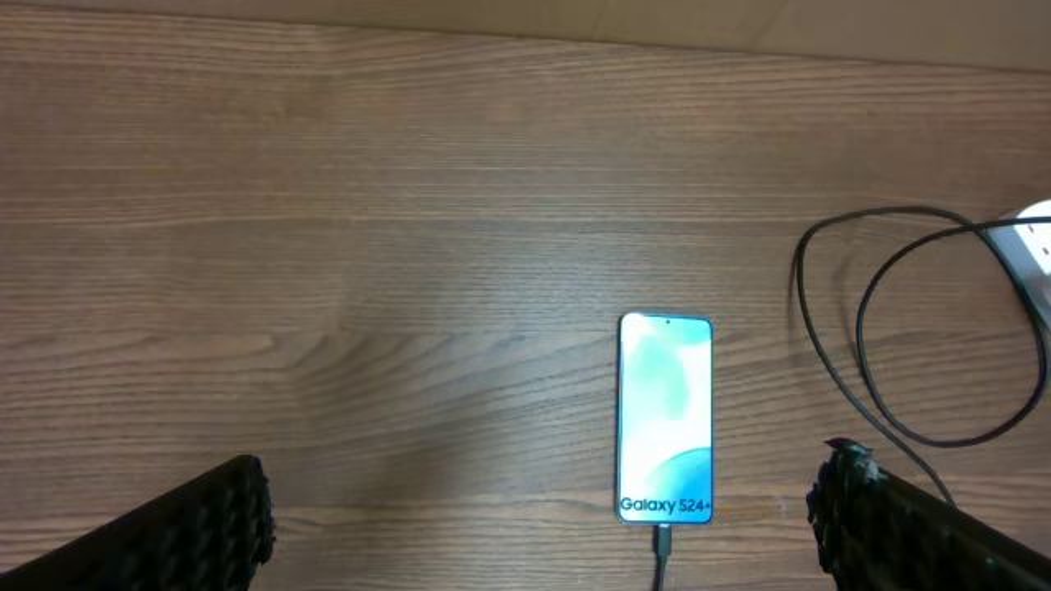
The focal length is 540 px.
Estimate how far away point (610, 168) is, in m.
0.448
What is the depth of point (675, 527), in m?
0.408
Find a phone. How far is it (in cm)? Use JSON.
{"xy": [665, 450], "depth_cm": 40.8}
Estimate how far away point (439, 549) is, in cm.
38.4
